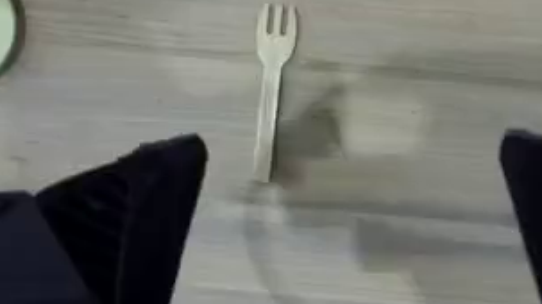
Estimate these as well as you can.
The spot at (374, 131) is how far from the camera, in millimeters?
410 mm
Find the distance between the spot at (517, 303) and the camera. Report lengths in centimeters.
40.7 cm
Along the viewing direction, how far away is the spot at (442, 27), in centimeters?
40.0 cm
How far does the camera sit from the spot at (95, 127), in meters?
0.430 m
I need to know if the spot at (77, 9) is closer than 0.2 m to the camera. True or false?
false
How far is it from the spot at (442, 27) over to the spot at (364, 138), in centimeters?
8.6 cm
